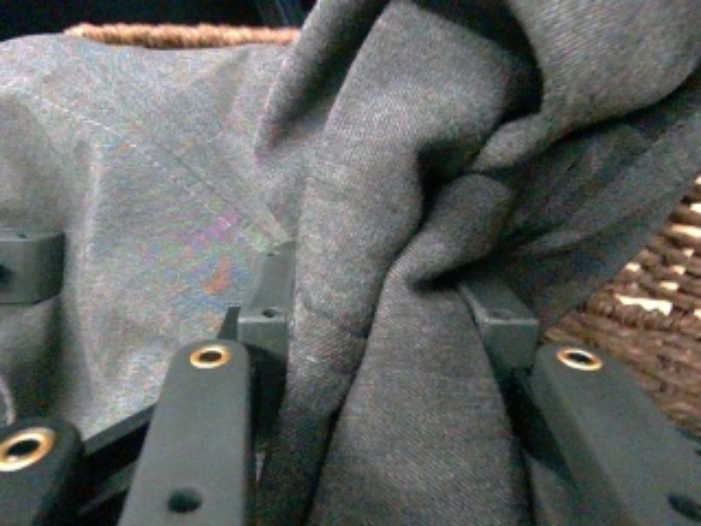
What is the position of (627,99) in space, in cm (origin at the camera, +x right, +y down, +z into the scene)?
(3.8, -2.2, 6.7)

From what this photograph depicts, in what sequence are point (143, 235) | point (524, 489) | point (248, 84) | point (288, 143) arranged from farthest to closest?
point (248, 84)
point (143, 235)
point (288, 143)
point (524, 489)

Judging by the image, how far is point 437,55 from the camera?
2.85 inches

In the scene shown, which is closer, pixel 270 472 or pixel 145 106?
pixel 270 472

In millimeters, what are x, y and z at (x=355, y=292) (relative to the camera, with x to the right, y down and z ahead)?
(1, 4, 73)

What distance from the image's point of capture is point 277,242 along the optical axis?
0.114 m

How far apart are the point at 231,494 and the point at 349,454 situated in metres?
0.025

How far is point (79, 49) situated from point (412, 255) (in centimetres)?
14.2

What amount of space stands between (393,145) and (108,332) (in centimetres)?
9.1

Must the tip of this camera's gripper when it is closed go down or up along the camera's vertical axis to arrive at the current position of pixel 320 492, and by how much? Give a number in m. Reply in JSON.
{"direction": "down", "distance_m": 0.028}

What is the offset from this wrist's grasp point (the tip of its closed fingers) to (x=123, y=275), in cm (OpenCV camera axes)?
(-6.0, -0.3, 0.7)

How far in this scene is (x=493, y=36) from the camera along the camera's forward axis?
7.1 centimetres

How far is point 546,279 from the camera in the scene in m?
0.093

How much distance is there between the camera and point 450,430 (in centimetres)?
6.8

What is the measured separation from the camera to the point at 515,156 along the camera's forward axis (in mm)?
71

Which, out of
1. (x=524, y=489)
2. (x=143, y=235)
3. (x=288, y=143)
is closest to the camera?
(x=524, y=489)

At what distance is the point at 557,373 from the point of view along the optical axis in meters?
0.068

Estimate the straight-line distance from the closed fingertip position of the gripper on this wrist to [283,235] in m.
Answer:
0.022

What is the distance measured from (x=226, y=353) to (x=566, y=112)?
0.060 m

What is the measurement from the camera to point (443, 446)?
2.63 inches

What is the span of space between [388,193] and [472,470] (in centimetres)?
4.1

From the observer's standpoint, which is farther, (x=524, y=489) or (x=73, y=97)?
(x=73, y=97)

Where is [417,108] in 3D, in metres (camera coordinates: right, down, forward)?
(0.010, -0.023, 0.072)

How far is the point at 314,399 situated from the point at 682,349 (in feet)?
0.538

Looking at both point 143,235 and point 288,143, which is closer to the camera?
point 288,143

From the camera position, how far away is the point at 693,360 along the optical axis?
0.176 meters

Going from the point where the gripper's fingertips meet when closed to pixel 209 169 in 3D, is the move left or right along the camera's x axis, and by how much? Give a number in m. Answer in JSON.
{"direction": "left", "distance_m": 0.041}
